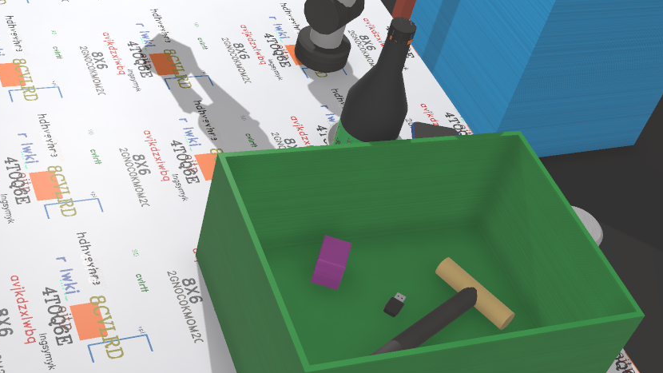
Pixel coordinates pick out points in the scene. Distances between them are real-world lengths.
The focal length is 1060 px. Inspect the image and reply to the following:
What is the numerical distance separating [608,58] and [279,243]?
1.455 metres

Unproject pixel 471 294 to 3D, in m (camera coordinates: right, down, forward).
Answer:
(0.173, 0.133, 1.314)

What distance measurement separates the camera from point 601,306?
3.968ft

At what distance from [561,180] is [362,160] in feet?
4.939

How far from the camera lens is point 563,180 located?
8.768 feet

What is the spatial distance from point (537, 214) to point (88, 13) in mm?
738

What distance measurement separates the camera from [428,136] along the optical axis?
1552 millimetres

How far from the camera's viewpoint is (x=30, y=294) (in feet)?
3.914

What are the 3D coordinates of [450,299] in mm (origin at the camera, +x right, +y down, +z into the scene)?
(146, 139, 1301)

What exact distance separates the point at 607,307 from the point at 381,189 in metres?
0.306

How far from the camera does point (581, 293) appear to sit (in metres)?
1.240

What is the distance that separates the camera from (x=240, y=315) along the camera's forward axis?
1154 millimetres

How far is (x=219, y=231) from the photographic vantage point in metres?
1.197

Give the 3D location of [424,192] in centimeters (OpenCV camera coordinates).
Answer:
(11.8, 0.8, 135.2)

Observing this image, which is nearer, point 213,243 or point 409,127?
point 213,243

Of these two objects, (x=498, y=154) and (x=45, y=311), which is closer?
(x=45, y=311)

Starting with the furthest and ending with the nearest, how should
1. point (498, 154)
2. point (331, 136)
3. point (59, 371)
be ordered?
point (331, 136) → point (498, 154) → point (59, 371)

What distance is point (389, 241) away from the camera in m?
1.383

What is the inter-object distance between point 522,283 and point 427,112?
0.361 metres

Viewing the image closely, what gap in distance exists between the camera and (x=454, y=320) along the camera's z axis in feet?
4.297

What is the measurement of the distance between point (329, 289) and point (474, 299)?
181 mm

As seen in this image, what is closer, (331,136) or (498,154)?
(498,154)

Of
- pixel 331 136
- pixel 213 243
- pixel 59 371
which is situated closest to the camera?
pixel 59 371
